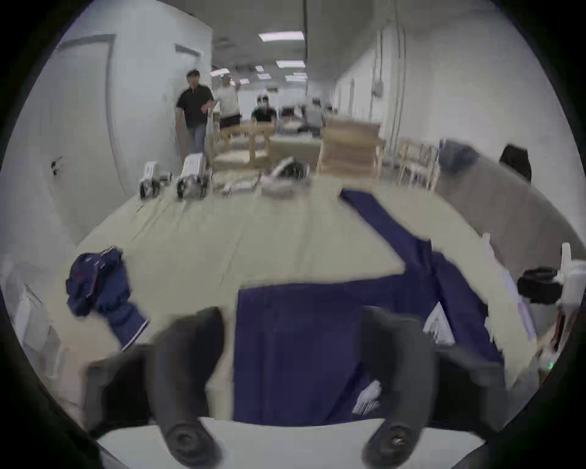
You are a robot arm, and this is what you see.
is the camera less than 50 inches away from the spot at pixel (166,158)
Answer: No.
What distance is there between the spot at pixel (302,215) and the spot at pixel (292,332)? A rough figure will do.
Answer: 15 inches.
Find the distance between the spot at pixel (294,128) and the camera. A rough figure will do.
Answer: 172 inches.
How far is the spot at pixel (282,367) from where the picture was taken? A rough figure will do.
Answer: 9 inches.
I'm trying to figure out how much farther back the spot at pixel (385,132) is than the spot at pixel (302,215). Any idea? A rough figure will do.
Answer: 89 inches.
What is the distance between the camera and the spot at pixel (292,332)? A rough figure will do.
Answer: 11 inches.
